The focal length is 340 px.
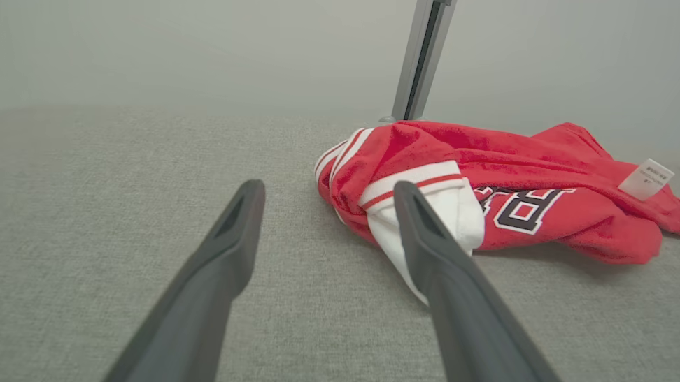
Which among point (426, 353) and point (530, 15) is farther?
point (530, 15)

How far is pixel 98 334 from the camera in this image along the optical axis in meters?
0.17

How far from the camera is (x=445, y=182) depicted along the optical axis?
19.7 cm

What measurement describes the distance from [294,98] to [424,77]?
0.27m

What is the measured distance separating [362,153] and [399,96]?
1.750ft

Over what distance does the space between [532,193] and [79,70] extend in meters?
0.78

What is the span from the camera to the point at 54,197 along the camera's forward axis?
0.25 metres

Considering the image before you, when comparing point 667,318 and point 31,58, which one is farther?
point 31,58

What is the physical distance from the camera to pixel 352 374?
173 millimetres

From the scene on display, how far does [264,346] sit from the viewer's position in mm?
179

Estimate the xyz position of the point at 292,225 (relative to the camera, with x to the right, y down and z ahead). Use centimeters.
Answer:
(-3.4, 2.3, 24.8)

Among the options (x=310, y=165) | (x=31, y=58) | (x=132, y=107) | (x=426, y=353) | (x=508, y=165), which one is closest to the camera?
(x=426, y=353)

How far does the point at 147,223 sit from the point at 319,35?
0.51 m

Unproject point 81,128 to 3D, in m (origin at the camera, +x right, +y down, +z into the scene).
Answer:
(-0.268, -0.065, 0.345)

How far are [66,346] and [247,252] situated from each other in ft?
0.50

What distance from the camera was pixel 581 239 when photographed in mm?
220

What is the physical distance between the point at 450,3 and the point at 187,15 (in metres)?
0.48

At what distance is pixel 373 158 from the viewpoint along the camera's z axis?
0.691 ft

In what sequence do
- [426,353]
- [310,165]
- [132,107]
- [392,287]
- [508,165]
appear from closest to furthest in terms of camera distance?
[426,353] → [392,287] → [508,165] → [310,165] → [132,107]

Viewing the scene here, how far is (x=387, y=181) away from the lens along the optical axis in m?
0.20

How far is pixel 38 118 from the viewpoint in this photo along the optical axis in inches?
14.14

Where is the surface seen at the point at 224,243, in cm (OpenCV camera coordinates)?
(-2.6, 1.2, 7.9)

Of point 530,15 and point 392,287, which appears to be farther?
point 530,15
